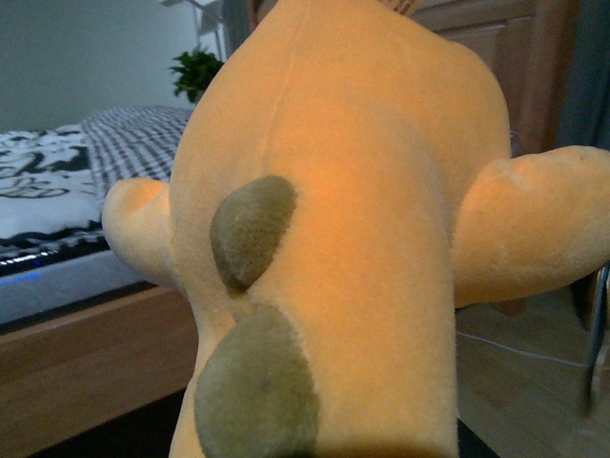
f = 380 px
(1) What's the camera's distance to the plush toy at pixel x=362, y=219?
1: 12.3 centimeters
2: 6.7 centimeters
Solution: 2
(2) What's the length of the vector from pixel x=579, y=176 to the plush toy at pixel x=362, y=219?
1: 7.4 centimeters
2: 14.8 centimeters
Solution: 1
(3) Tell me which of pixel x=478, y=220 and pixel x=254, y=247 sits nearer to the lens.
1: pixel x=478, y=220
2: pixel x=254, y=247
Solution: 2
